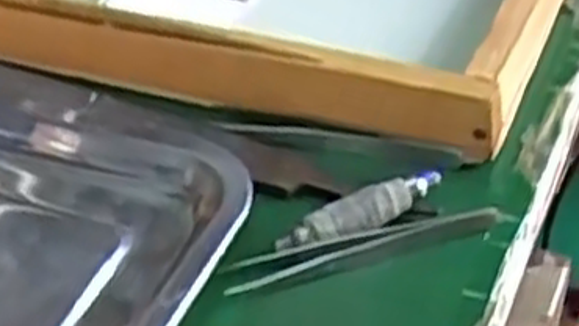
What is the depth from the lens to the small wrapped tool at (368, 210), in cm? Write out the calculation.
Edges: (274, 247), (441, 174)
True size across the view ≈ 7.3 cm
Apparent size = √((441 − 274)² + (247 − 174)²) = 182 px
Focal length ≈ 1050 px
Distance = focal length × true size ÷ apparent size = 1050 × 7.3 ÷ 182 = 42.1 cm
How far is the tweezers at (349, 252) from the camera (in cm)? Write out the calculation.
Edges: (222, 271), (499, 208)
True size across the view ≈ 11.2 cm
Apparent size = √((499 − 222)² + (271 − 208)²) = 284 px
Distance = focal length × true size ÷ apparent size = 1050 × 11.2 ÷ 284 = 41.4 cm
